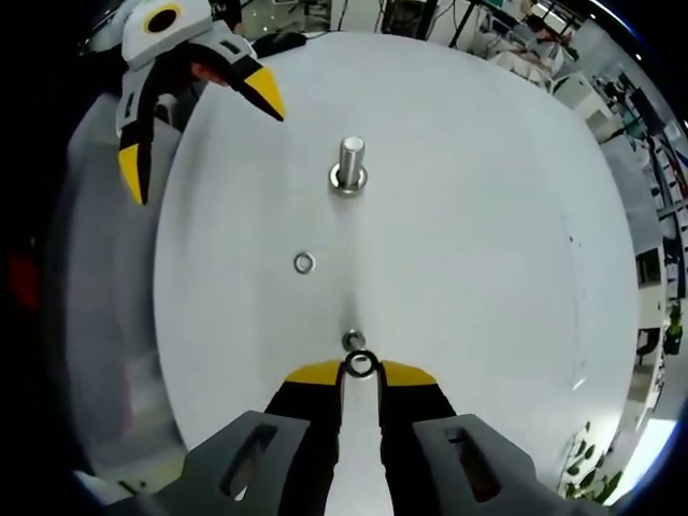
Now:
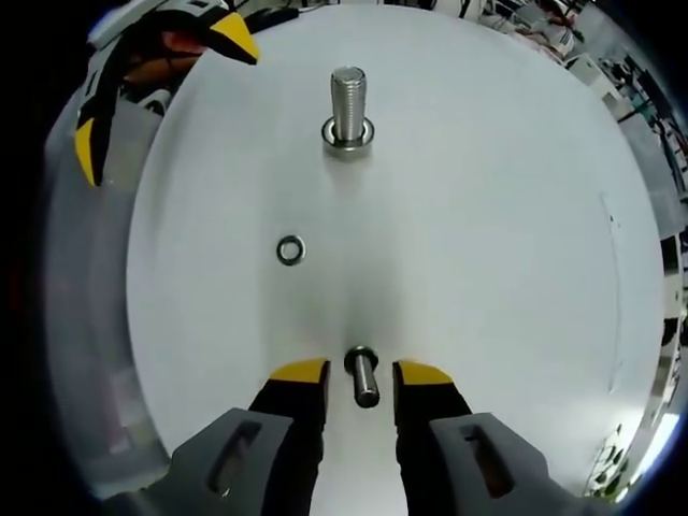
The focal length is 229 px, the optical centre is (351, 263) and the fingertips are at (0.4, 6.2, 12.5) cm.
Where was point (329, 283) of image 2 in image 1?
[331, 289]
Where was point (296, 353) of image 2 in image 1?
[305, 352]
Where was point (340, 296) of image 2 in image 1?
[340, 303]
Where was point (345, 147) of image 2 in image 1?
[345, 190]
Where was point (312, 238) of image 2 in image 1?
[319, 255]
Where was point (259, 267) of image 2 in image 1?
[275, 276]
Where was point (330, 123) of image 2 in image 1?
[335, 167]
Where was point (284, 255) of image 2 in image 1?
[299, 267]
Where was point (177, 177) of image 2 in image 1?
[202, 197]
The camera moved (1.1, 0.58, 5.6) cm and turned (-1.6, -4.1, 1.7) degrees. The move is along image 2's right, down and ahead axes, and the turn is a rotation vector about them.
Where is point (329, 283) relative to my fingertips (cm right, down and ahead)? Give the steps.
Match in image 1: (331, 289)
Lens distortion: small
Without the rotation = (331, 289) rotated by (1.6, 4.1, -1.7) degrees = (348, 283)
Parallax in x = 348 - 329 = 19 px
Pixels from centre = 348 - 351 = -3 px
Depth = (focal length × move right - pixels from centre × move ahead) / parallax = (229 × 1.1 - (-3) × 5.6) / 19 = (251.9 - (-16.8)) / 19 = 268.7 / 19 = 14.1 cm
Right of the camera = (x - centre x) × depth / focal length = (329 - 351) × 14.1 / 229 = -1.4 cm
Down from the camera = (y - centre y) × depth / focal length = (283 - 263) × 14.1 / 229 = 1.2 cm
From the fingertips = (right, down, depth) - fingertips = (-1.4, 1.2, 14.1) - (0.4, 6.2, 12.5) = (-1.8, -5.0, 1.6) cm
If I closed now, would that point be between the fingertips? no
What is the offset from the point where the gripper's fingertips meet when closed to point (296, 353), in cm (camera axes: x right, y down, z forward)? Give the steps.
Match in image 1: (305, 352)
Lens distortion: small
Without the rotation = (305, 352) rotated by (1.6, 4.1, -1.7) degrees = (325, 345)
Parallax in x = 325 - 296 = 29 px
Pixels from centre = 325 - 351 = -26 px
Depth = (focal length × move right - pixels from centre × move ahead) / parallax = (229 × 1.1 - (-26) × 5.6) / 29 = (251.9 - (-145.6)) / 29 = 397.5 / 29 = 13.7 cm
Right of the camera ≈ -3.6 cm
Down from the camera ≈ 5.8 cm
From the fingertips = (right, down, depth) - fingertips = (-3.6, 5.8, 13.7) - (0.4, 6.2, 12.5) = (-4.0, -0.4, 1.2) cm
If I closed now, would that point be between the fingertips? maybe
